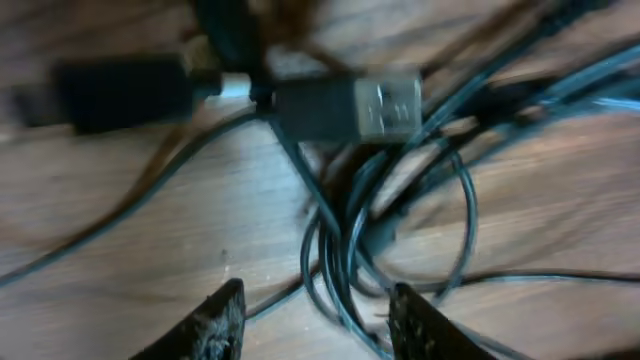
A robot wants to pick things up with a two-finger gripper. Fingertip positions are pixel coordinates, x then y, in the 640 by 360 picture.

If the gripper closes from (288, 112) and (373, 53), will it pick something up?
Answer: No

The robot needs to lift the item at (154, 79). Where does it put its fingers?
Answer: [[304, 26], [374, 251]]

